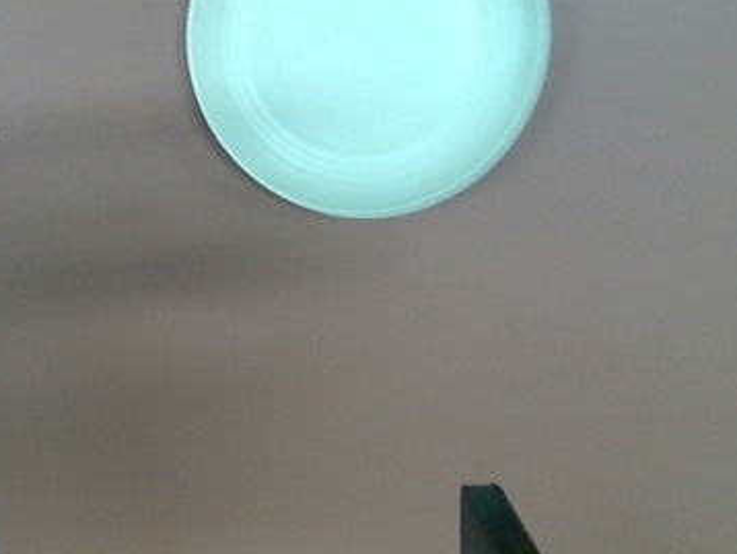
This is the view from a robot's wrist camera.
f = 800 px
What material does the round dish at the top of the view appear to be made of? It appears to be plastic or ceramic.
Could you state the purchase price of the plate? The price cannot be determined from the photo.
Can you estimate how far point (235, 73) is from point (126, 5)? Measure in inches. approx 3.4 inches
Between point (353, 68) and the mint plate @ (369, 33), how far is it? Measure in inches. Looks like 1.0 inches.
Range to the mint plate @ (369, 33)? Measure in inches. I'd estimate 20.2 inches.
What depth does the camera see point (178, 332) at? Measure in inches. It's 22.6 inches away.
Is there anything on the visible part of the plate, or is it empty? The visible part of the plate is empty.
